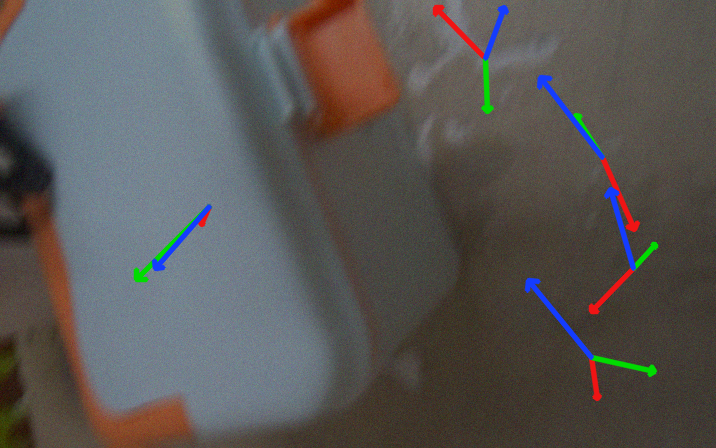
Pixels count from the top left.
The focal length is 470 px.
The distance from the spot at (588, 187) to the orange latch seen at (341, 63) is 14 cm.
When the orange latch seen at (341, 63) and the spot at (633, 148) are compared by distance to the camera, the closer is the orange latch seen at (341, 63).
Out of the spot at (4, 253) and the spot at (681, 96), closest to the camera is the spot at (681, 96).
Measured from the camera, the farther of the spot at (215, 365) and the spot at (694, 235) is the spot at (694, 235).
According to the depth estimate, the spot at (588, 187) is 25 cm from the camera.
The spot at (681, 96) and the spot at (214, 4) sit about 20 cm from each other.
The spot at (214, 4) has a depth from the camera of 15 cm.
